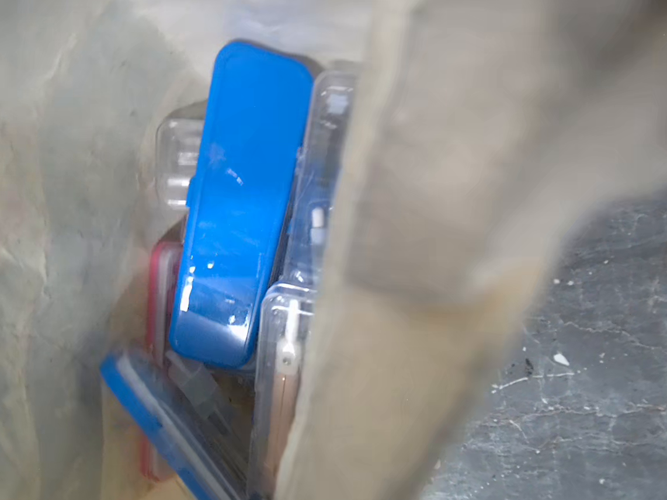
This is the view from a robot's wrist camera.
1. The blue case seen at (x=260, y=93) is how far from the camera?
6.5 in
2. Not the length, the width: how wide is the blue case seen at (x=260, y=93)?
1.7 in
